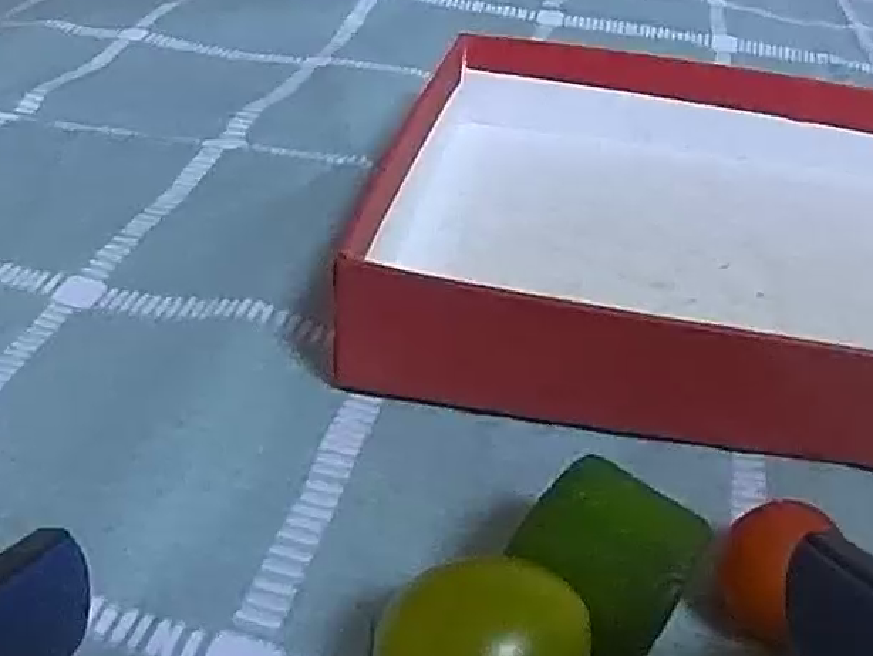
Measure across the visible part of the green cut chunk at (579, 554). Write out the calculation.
Real span ≈ 3.1 cm
Opposite edges: (523, 517), (672, 616)
Span in pixels = √((672 − 523)² + (616 − 517)²) = 179 px
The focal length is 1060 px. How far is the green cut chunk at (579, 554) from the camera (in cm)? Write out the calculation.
Distance from the camera = focal length × real span ÷ span in pixels = 1060 × 3.1 ÷ 179 = 18.4 cm
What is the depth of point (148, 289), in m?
0.284
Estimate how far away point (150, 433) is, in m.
0.230
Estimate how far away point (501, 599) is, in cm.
15.7
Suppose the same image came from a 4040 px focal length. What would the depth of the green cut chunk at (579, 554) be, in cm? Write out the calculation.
Distance from the camera = focal length × real span ÷ span in pixels = 4040 × 3.1 ÷ 179 = 70.0 cm
